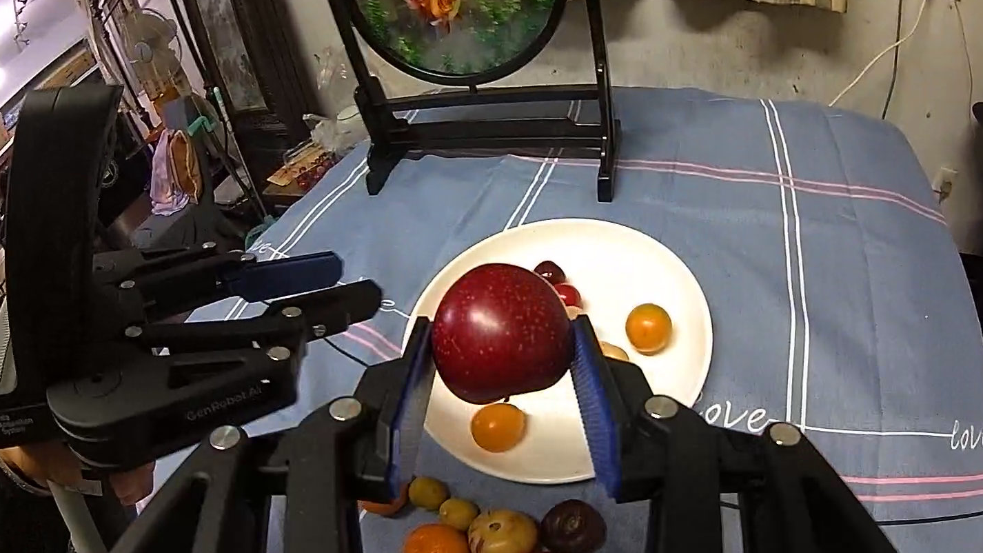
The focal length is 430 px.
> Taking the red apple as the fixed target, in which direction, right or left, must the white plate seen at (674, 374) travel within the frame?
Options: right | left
left
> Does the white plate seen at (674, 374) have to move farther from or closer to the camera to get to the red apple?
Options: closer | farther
closer
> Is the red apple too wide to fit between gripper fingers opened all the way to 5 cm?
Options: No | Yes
No
